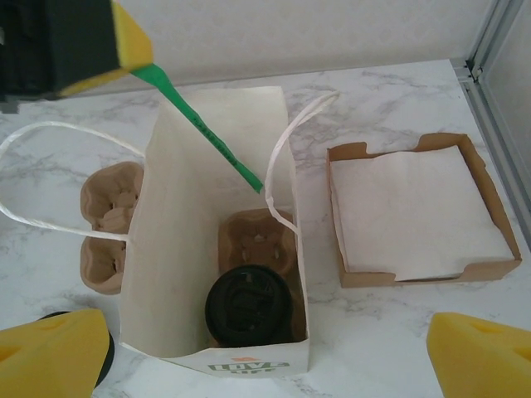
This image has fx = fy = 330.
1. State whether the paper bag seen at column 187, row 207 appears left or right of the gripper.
left
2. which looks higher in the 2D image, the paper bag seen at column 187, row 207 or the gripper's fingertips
the paper bag seen at column 187, row 207
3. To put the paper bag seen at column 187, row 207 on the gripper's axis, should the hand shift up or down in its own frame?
down
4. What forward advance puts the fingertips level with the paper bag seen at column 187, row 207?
23.7 cm
